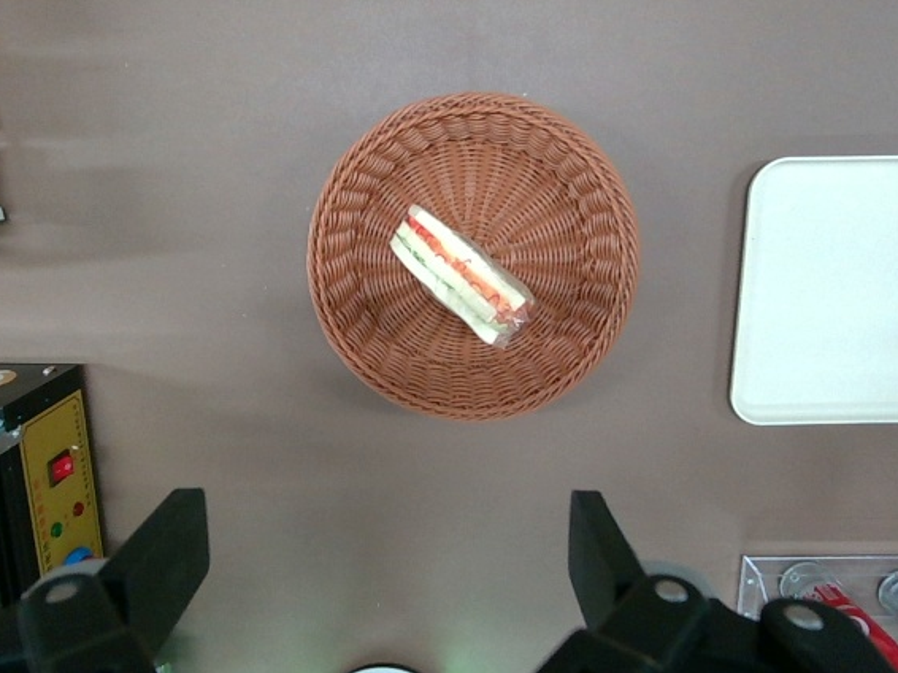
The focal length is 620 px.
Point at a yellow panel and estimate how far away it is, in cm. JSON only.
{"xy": [54, 470], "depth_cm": 57.3}
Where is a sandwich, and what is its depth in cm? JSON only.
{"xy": [464, 276], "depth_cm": 50.3}
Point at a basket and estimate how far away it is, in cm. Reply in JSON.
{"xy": [387, 349], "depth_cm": 59.6}
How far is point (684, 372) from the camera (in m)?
0.620
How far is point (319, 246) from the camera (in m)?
0.541
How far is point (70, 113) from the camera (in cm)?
57.4
